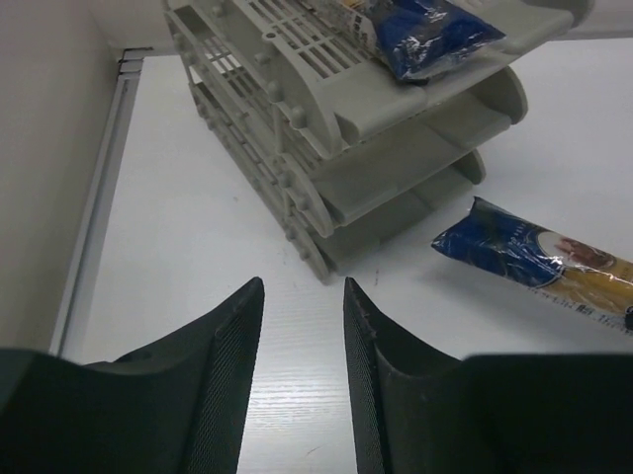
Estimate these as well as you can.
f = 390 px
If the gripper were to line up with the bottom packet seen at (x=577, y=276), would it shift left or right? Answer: right
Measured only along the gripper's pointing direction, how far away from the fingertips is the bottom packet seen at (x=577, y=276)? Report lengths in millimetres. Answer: around 87 mm
